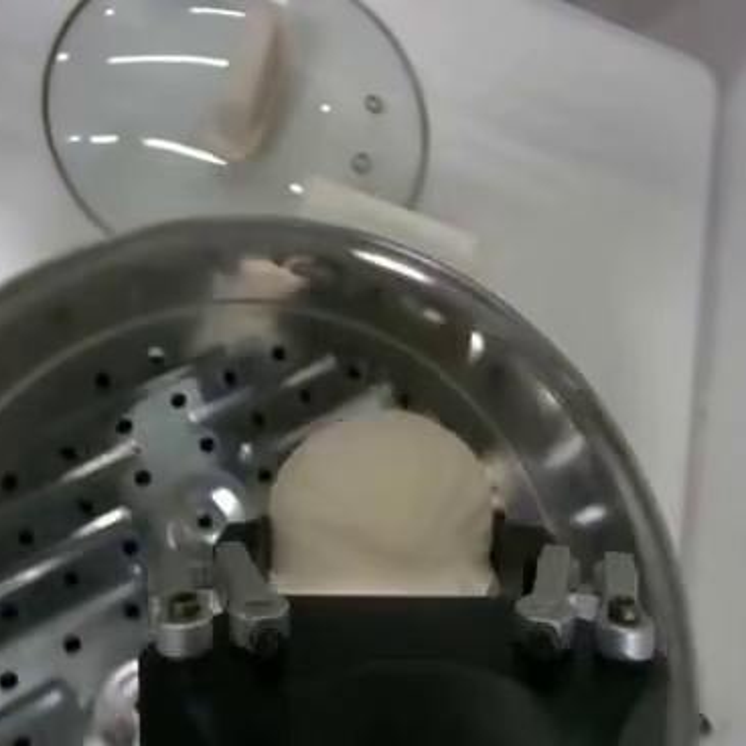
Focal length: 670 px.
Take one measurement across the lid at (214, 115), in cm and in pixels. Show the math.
Actual size ≈ 28.4 cm
Endpoints: (45, 115), (424, 115)
Size in the image = 424 - 45 = 379 px
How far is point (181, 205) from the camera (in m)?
0.467
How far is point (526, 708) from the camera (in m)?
0.128
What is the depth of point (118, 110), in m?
0.477
